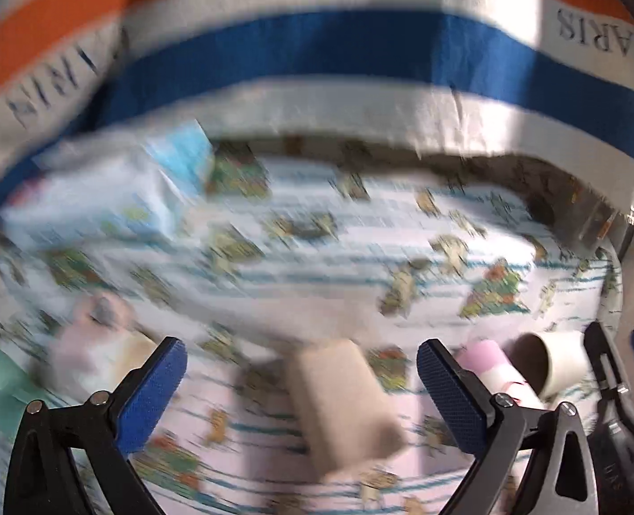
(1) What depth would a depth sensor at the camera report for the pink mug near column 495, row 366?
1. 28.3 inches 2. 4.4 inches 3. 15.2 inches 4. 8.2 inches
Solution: 4.
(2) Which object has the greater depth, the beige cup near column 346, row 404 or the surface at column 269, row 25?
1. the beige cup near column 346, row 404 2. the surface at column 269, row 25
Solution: 1.
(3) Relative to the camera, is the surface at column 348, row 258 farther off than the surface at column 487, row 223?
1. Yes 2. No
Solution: 2.
